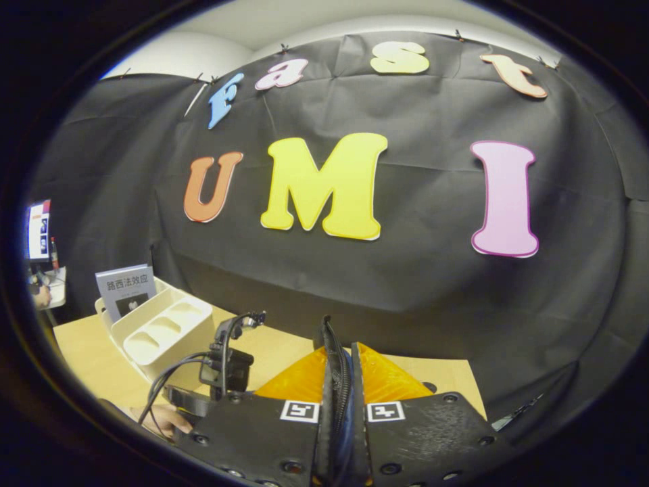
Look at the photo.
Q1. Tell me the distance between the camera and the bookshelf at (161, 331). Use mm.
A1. The depth is 315 millimeters.

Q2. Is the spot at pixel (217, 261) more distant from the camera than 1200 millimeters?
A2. Nope.

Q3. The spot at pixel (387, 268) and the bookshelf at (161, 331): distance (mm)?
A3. Around 516 millimeters, point to point.

